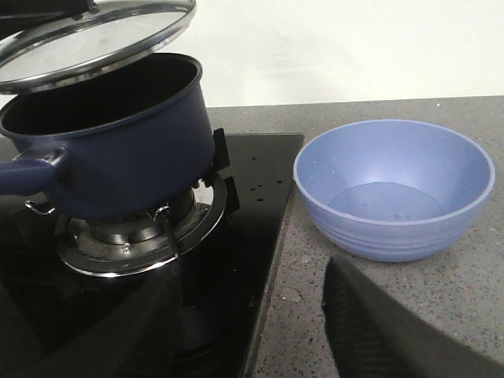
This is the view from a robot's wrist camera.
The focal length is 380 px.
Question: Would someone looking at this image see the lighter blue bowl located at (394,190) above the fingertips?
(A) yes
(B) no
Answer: A

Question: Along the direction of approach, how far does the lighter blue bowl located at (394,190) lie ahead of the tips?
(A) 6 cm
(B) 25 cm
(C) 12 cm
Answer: B

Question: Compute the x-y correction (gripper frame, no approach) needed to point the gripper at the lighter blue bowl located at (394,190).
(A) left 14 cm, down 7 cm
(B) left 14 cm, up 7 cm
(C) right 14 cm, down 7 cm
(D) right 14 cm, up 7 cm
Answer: C

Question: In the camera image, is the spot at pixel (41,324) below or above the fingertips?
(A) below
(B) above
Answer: A

